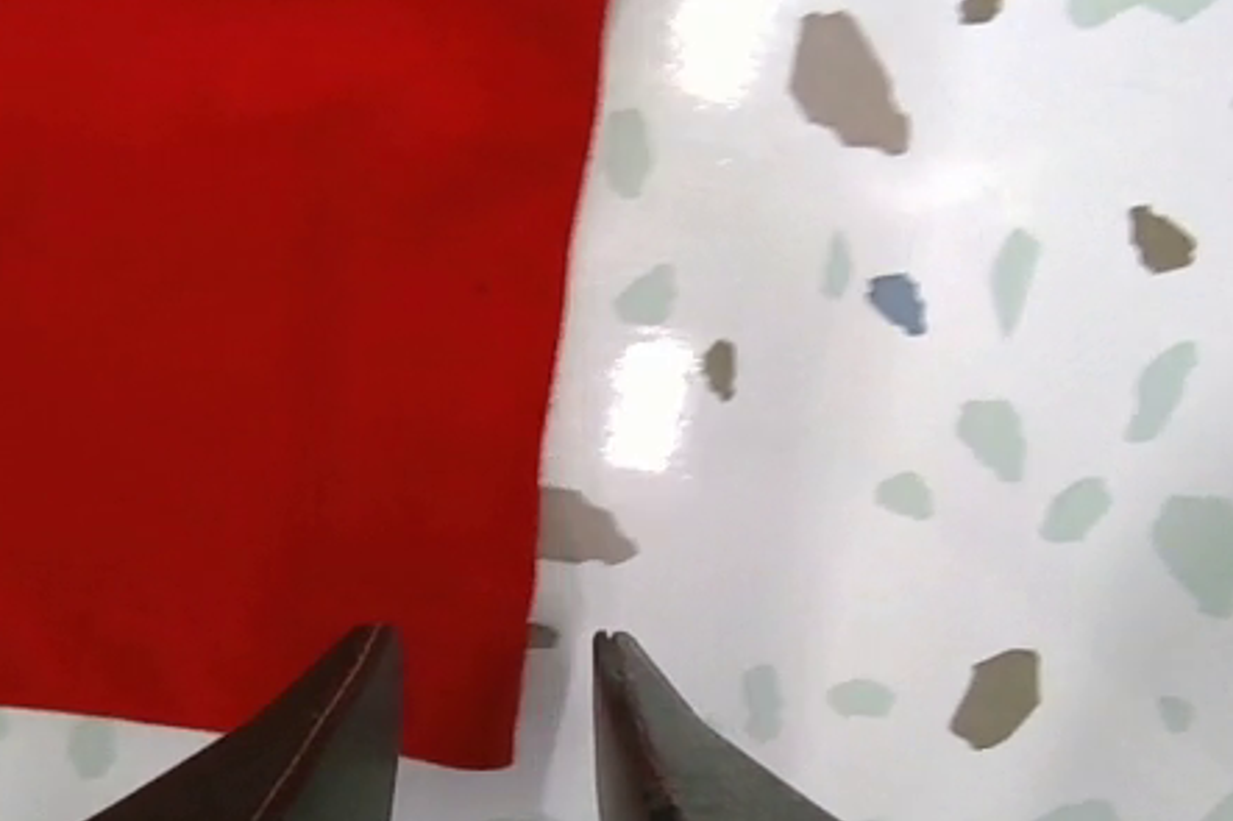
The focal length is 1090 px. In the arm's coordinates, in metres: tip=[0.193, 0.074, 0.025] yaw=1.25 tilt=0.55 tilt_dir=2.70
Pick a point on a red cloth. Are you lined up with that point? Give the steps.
Red cloth: at (121, 140)
Spot straight below the gripper: (491, 595)
Gap right in the picture ≈ -0.047 m
Gap up in the picture ≈ 0.066 m
Picture right, in the arm's axes = (cos(yaw), sin(yaw)) = (cos(1.25), sin(1.25)) = (0.315, 0.949)
Picture up, in the arm's axes = (-sin(yaw), cos(yaw)) = (-0.949, 0.315)
Move = gap right × picture right + gap up × picture up = -0.047 × (0.315, 0.949) + 0.066 × (-0.949, 0.315) = (-0.077, -0.024) m
Goal = tip + move = (0.193, 0.074) + (-0.077, -0.024) = (0.116, 0.050) m
Length of the move = √((-0.077)² + (-0.024)²) = 0.081 m
Lined up (within 0.02 m)? 0.081 ≥ 0.02, so no
